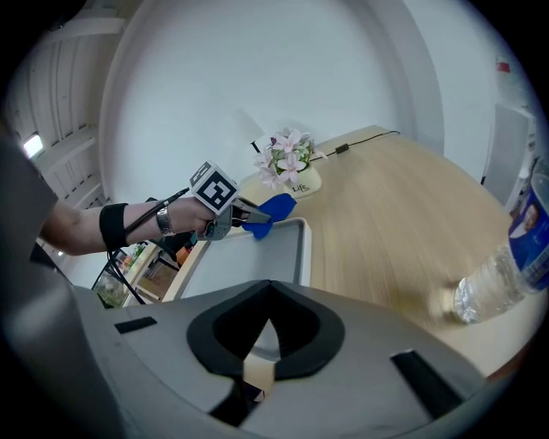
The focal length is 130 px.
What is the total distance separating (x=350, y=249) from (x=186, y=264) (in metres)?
0.591

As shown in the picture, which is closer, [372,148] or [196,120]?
[372,148]

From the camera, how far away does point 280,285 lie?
0.304 feet

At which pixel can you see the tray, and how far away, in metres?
(256, 256), 0.293 metres

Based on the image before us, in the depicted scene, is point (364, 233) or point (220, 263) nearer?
point (364, 233)

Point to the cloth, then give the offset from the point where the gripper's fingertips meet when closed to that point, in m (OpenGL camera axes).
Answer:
[273,209], offset (0.011, 0.073, -0.226)

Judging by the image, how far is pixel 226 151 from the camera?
0.910 m

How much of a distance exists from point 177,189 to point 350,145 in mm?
1673

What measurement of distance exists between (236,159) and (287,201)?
0.802 metres

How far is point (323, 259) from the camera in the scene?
0.220 metres

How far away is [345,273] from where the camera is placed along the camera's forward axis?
18.1 centimetres

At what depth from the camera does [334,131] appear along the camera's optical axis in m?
0.651

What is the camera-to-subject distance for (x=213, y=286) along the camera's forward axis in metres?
0.290

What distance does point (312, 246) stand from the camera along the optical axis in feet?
0.829

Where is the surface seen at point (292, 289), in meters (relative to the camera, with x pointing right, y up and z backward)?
(0.016, -0.053, -0.087)

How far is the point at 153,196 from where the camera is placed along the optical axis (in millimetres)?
1524

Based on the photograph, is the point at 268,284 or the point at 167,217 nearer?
the point at 268,284

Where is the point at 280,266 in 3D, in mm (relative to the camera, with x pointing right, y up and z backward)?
(16, -95, -240)

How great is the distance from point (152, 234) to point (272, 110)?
862mm
